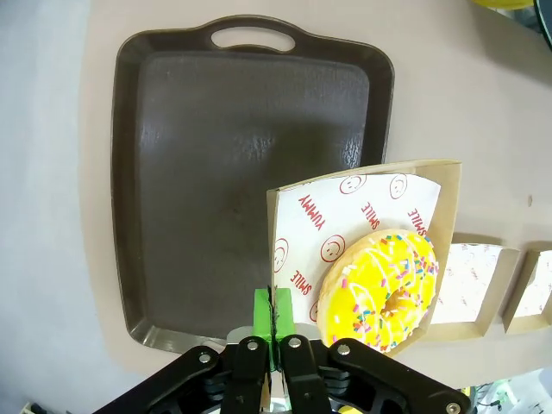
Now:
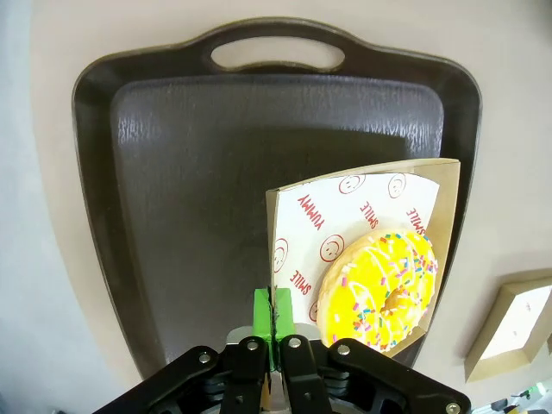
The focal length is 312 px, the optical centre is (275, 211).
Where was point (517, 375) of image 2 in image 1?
[474, 358]
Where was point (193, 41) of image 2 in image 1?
[201, 27]
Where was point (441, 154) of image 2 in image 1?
[368, 115]
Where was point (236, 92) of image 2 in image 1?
[225, 63]
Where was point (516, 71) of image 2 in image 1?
[437, 58]
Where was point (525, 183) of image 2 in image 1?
[451, 148]
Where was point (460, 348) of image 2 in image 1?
hidden
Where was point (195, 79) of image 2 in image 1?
[199, 53]
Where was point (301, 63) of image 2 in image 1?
[268, 47]
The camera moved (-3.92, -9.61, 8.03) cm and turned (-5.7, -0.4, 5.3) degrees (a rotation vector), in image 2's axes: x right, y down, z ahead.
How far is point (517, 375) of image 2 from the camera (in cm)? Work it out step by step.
In image 1: (474, 358)
Lens distortion: too large to triangulate
Depth by eye ~ 35.0 cm
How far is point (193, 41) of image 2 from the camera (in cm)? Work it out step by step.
In image 1: (201, 27)
Lens distortion: too large to triangulate
Depth by eye ~ 16.7 cm
